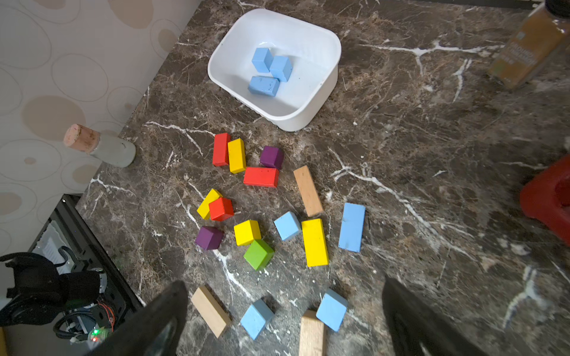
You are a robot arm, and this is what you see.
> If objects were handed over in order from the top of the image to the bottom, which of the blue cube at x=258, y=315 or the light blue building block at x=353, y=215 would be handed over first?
The light blue building block.
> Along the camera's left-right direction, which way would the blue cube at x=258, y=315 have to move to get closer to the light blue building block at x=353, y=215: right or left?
Right.
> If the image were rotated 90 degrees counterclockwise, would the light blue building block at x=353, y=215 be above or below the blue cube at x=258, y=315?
Above.
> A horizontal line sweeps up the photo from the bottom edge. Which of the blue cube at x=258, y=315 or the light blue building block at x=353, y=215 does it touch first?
The blue cube.
